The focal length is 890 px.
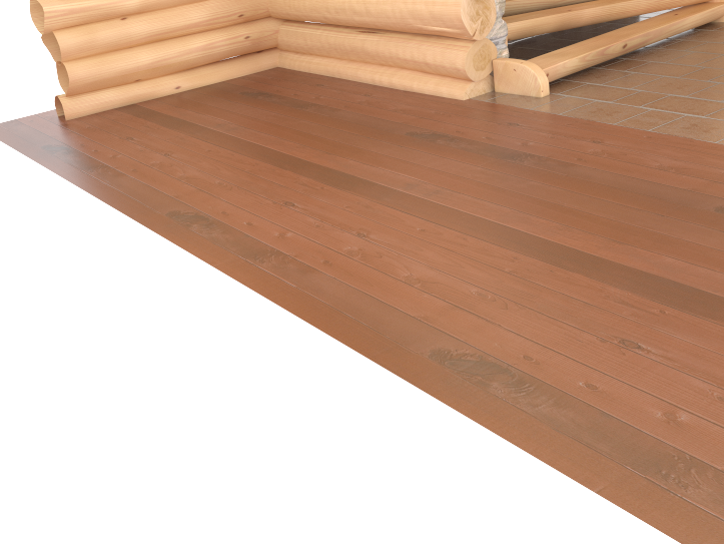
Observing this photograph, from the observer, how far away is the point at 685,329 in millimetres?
3530

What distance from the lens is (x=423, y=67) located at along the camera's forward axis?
7667mm

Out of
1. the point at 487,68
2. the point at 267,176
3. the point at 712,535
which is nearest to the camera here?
the point at 712,535

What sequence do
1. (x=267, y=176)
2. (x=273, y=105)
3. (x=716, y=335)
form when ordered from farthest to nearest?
(x=273, y=105), (x=267, y=176), (x=716, y=335)

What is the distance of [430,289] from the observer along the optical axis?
4.19 metres

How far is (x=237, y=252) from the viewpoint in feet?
16.2

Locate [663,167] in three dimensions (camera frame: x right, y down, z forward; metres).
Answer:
(1.80, -0.62, 5.23)

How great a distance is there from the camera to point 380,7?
7805 mm

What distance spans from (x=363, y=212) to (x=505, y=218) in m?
0.87

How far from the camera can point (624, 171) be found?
526 cm

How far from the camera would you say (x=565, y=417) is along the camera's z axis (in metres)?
3.11

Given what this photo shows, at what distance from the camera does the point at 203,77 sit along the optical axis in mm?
9206

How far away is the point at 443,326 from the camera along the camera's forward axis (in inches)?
151

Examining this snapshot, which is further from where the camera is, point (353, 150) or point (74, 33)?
point (74, 33)

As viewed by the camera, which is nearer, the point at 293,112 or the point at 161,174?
the point at 161,174

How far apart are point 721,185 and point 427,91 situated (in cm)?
331

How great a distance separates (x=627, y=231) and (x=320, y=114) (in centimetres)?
364

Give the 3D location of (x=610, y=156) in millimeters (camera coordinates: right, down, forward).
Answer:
(1568, -727, 5534)

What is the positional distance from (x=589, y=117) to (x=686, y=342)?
3.26m

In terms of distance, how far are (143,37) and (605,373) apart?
22.3ft

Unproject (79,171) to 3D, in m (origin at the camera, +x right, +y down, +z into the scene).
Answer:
(-2.15, -0.77, 6.87)

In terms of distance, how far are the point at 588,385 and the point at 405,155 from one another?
3.16 metres

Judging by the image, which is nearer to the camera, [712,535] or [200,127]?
[712,535]
